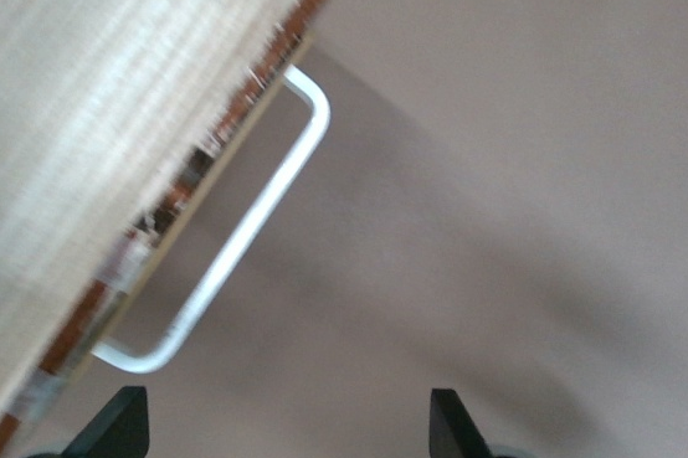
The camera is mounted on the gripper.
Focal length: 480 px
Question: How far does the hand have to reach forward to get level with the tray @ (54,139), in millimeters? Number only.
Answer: 115

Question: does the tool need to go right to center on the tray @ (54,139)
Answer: No.

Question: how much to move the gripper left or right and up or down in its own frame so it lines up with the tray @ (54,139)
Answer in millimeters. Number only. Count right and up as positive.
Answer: [-140, 105]

